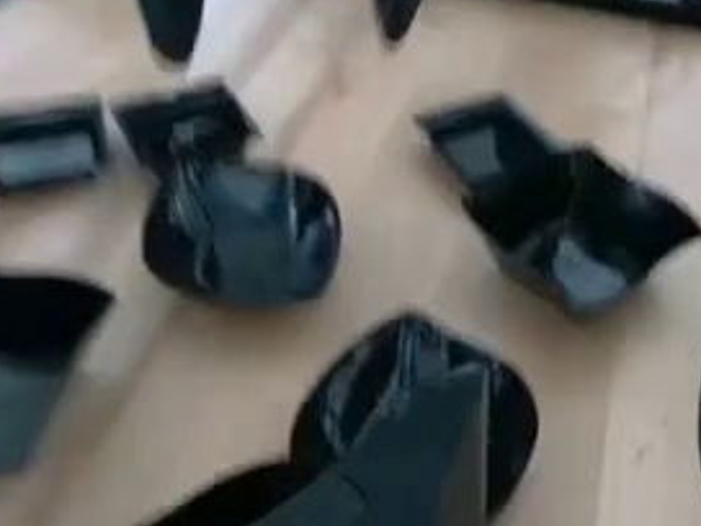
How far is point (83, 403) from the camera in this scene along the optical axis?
1.153 ft

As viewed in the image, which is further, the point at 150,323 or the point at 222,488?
the point at 150,323

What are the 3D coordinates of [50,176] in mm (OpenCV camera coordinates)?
(-144, -43, 443)

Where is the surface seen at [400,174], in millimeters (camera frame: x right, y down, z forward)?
(28, -48, 452)

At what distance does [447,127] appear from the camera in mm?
462

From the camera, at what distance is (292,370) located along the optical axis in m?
0.359

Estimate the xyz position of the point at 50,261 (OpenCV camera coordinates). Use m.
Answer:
(-0.134, -0.001, 0.411)

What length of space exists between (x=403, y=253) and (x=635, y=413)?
136 millimetres

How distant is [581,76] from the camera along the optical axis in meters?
0.521

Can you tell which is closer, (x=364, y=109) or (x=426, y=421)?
(x=426, y=421)

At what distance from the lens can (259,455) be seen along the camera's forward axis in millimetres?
330

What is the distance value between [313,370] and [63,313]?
10.0 cm

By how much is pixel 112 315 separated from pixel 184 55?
0.621 ft

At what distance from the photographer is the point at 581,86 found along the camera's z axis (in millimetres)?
511

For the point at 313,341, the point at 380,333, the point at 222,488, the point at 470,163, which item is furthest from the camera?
the point at 470,163

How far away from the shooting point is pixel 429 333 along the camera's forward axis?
334mm

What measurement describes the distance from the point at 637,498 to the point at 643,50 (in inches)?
13.65

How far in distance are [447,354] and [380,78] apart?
0.246 meters

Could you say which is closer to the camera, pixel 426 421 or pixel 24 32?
pixel 426 421

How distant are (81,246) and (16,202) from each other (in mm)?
49

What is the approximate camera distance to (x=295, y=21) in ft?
1.874

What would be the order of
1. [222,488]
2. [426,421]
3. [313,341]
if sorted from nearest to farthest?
[426,421] < [222,488] < [313,341]

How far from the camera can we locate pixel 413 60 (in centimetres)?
53.5
